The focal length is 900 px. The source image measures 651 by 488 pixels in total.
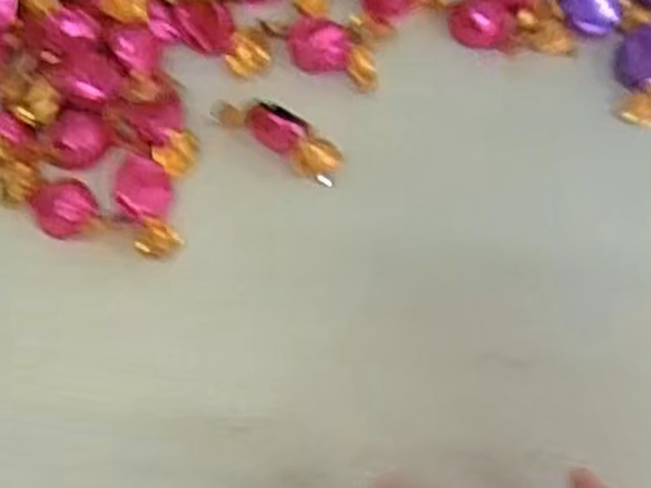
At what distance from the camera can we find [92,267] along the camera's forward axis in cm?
41.8

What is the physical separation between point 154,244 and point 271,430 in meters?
0.105

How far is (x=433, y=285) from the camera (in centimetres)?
42.9

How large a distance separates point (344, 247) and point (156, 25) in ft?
0.526

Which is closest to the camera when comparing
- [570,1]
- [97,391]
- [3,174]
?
[97,391]

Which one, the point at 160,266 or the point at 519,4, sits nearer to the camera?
the point at 160,266

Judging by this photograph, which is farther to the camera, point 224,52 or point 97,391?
point 224,52

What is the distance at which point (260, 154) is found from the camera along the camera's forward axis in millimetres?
449

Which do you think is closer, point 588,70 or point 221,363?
point 221,363

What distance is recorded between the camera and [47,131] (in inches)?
17.69

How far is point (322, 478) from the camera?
387 millimetres

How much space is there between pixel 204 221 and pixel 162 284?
38 millimetres

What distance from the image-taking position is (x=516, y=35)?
19.09 inches

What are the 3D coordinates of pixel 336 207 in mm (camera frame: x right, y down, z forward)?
(5, -18, 441)

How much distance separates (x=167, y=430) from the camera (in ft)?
1.285

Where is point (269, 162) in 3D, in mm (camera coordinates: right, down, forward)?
(-28, -41, 448)

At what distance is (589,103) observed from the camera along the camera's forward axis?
484 mm

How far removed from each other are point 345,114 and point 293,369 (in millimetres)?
138

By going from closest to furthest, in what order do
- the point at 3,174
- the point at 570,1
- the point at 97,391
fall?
1. the point at 97,391
2. the point at 3,174
3. the point at 570,1

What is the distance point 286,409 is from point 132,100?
0.171m

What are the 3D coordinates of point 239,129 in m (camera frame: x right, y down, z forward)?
(-0.043, -0.058, 0.453)

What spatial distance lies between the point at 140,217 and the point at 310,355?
0.105m

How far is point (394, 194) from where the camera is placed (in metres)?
0.446
